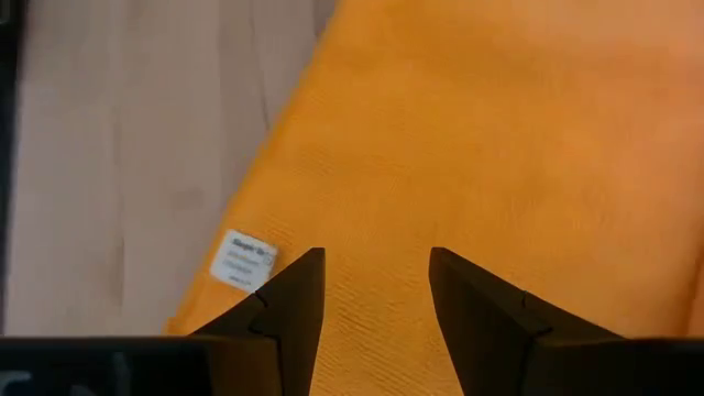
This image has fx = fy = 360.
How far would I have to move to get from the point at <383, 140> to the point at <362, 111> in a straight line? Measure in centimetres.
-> 1.6 centimetres.
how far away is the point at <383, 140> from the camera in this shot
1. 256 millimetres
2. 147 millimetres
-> 2
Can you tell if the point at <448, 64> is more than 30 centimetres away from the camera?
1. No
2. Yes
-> 1
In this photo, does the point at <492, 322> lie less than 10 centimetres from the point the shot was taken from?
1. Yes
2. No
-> 1
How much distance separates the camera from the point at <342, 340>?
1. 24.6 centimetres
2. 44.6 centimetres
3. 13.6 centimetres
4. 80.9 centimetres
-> 3
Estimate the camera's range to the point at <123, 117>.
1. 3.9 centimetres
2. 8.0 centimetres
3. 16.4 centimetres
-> 3
